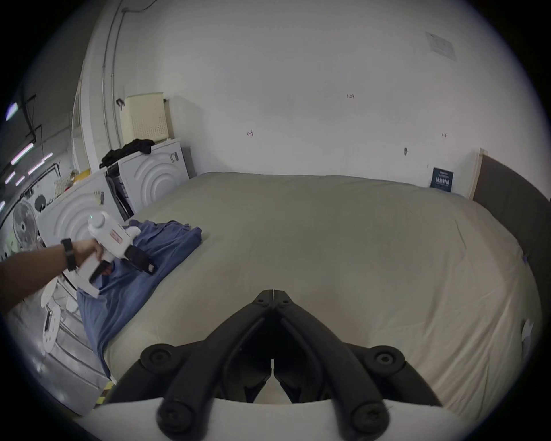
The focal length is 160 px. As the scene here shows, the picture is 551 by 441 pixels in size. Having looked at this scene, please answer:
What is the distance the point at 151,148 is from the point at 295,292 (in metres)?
1.238

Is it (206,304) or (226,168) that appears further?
(226,168)

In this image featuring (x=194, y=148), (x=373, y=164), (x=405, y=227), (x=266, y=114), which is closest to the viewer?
(x=405, y=227)

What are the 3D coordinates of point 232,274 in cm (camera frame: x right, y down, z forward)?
(-9.7, 12.0, 35.0)

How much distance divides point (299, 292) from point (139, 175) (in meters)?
1.162

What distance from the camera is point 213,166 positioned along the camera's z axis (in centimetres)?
124.0

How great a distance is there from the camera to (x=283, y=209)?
0.580m

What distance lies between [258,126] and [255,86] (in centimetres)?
27.3

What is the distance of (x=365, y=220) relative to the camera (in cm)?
46.8

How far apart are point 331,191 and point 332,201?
91 millimetres

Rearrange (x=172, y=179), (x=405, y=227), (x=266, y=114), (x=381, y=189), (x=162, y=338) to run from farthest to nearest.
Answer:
(x=172, y=179) > (x=266, y=114) > (x=381, y=189) > (x=405, y=227) > (x=162, y=338)

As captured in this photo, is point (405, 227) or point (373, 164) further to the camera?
point (373, 164)

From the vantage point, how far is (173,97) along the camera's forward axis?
99.3 centimetres

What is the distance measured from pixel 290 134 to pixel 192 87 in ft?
3.053

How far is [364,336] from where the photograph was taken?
7.78 inches

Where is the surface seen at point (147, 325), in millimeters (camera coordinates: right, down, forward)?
(-271, 222, 228)

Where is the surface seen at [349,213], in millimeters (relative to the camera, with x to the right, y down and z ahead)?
(247, -24, 510)

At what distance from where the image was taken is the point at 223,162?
118.4 centimetres

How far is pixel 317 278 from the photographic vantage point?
317mm

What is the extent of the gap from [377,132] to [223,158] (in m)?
1.069

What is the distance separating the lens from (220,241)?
0.455 m

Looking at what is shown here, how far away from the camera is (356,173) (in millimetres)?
875
